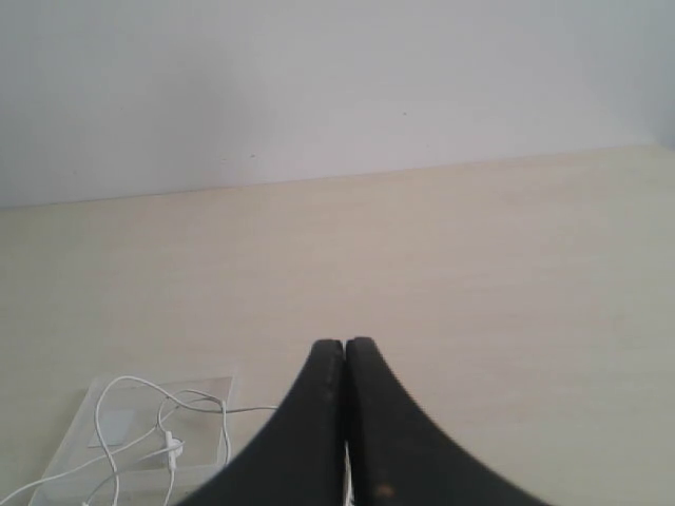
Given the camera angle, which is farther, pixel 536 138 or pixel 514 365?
pixel 536 138

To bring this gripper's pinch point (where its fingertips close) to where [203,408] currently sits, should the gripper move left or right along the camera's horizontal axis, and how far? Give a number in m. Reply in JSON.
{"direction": "left", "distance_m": 0.097}

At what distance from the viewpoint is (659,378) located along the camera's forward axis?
1.169 ft

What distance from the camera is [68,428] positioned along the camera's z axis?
373 mm

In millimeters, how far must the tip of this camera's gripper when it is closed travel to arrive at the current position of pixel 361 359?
19

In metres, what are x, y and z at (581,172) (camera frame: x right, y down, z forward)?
(0.305, -0.075, 0.651)

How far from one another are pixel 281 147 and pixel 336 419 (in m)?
0.632

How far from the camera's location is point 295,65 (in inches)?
25.14

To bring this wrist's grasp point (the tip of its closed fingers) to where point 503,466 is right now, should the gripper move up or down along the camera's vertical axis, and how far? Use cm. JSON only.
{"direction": "down", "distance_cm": 10.5}

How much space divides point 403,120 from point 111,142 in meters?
0.386

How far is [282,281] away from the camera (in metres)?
0.507

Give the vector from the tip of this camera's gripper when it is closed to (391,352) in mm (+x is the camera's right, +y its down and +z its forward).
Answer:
(42, 60, 285)

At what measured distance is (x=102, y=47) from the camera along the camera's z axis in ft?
2.054

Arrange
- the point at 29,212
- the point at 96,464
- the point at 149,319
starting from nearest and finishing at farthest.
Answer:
the point at 96,464
the point at 149,319
the point at 29,212

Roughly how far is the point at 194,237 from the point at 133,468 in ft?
1.015

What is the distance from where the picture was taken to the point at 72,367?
16.97 inches

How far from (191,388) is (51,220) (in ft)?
1.371

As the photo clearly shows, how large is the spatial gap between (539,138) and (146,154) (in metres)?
0.525

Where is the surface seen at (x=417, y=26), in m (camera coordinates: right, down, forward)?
(0.095, -0.242, 0.615)

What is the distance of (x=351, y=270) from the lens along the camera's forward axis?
51.2 cm

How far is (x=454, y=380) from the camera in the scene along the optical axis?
37.4 centimetres

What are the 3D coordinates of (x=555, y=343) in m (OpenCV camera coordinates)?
(0.166, 0.084, 0.397)

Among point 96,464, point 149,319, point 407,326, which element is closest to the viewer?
point 96,464

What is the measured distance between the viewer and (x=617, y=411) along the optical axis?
33.7cm

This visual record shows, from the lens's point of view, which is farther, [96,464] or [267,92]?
[267,92]

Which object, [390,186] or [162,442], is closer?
[162,442]

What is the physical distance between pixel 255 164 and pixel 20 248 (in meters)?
0.302
